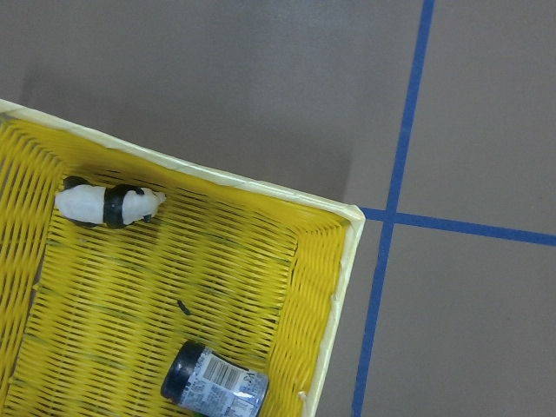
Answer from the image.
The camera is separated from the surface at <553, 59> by 35.8cm.
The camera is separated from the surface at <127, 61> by 35.1cm.
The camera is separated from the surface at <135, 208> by 31.4cm.
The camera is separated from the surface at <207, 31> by 35.1cm.
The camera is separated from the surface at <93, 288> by 35.1cm.
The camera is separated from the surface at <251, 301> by 35.3cm.
